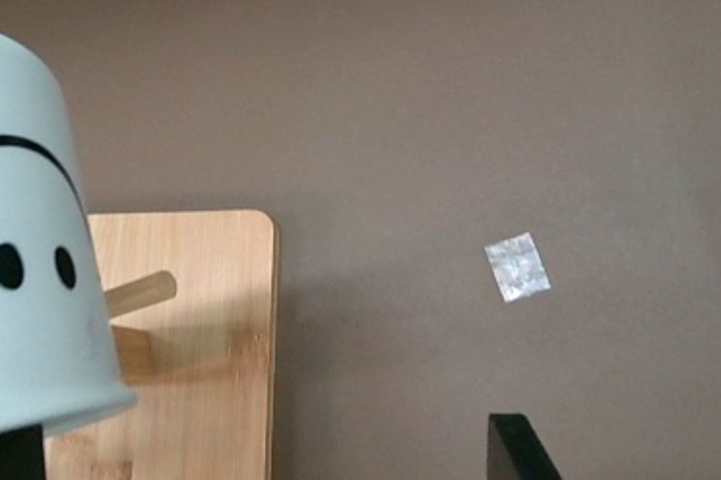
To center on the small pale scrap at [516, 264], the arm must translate right.
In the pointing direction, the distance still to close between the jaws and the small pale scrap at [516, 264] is 21.4 cm.
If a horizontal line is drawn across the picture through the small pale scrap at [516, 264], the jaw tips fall below it.
